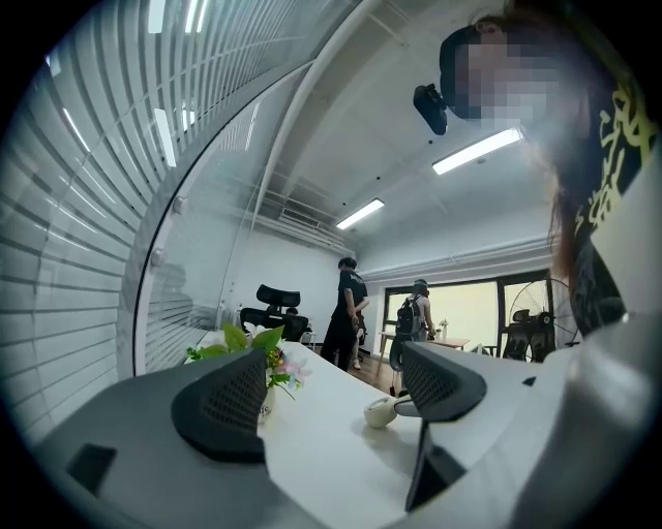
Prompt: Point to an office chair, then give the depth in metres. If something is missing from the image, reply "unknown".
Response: 274,303, 1.13 m

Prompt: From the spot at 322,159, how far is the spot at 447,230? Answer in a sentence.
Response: In the real scene, the spot at 322,159 and the spot at 447,230 are separated by 2.56 m, point to point.

